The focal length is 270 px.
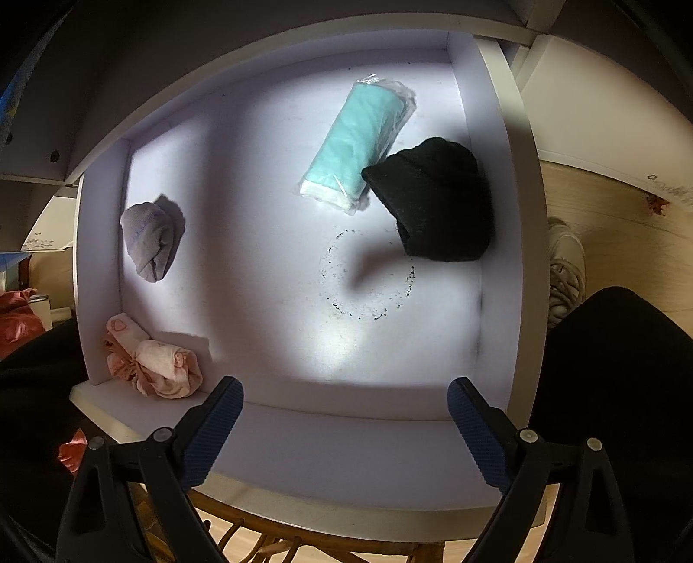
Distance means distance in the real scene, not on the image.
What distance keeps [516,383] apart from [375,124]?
0.210 meters

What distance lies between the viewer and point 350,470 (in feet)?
0.546

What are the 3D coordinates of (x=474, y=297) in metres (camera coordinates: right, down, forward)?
(0.108, -0.001, 0.205)

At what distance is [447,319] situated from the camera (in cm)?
21.2

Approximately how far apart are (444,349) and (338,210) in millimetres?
151

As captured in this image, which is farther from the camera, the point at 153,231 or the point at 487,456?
the point at 153,231

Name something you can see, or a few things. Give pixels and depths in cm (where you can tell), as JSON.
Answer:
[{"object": "pink patterned sock roll", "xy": [156, 360], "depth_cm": 24.4}, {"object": "wooden floor", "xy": [607, 208]}, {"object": "clear wrapper", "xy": [355, 147]}, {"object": "white drawer", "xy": [347, 438], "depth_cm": 20.9}, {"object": "grey sock roll", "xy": [150, 238], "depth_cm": 23.2}, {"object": "white shoe", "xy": [563, 269], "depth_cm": 26.9}]

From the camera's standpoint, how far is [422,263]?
21.2cm

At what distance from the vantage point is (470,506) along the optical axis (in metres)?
0.115

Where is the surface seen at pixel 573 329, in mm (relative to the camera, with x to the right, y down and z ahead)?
(256, 34, 216)

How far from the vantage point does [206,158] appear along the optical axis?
0.242 meters

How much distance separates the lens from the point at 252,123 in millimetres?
227

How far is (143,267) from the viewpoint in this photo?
0.244m

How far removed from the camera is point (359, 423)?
230 millimetres

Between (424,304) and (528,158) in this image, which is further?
(424,304)

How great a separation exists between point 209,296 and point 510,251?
0.275 metres

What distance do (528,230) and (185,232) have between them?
31.8 cm
